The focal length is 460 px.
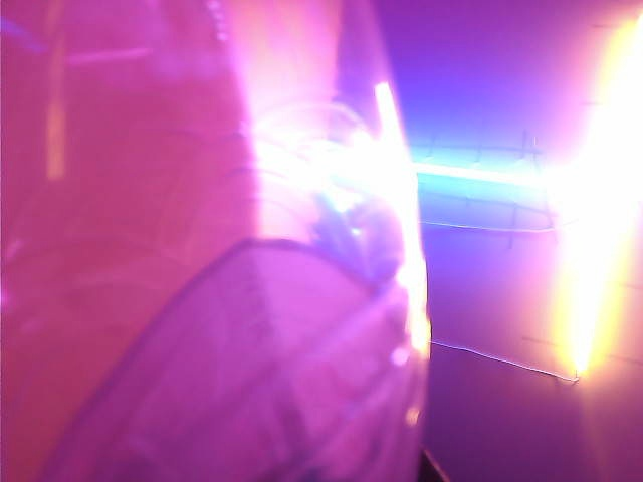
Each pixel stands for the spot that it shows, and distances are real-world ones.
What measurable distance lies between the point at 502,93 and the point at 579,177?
1.219 feet

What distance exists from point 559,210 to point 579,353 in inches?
18.21

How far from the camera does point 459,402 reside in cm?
158.3

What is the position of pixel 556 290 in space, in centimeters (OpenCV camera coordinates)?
(76.0, 17.0, 152.6)

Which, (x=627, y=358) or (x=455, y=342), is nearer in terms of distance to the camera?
(x=627, y=358)

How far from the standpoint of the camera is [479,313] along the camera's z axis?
1.59 metres

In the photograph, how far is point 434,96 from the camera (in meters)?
1.60

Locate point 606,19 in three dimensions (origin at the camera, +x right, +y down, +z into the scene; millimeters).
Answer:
(898, -709, 1469)

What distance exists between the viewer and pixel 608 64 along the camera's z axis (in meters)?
1.48

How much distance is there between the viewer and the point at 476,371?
1565 mm

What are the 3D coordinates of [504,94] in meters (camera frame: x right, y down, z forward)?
(0.600, -0.489, 1.550)

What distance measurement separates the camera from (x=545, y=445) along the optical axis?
147.6 centimetres

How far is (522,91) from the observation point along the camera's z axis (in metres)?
1.54

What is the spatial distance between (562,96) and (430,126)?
16.82 inches

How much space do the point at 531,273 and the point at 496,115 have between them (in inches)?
21.56

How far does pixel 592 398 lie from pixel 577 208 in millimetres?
597

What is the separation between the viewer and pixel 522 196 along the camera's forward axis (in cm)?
155.4

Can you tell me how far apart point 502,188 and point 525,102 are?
0.29 meters

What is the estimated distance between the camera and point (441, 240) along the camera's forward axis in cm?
162.5
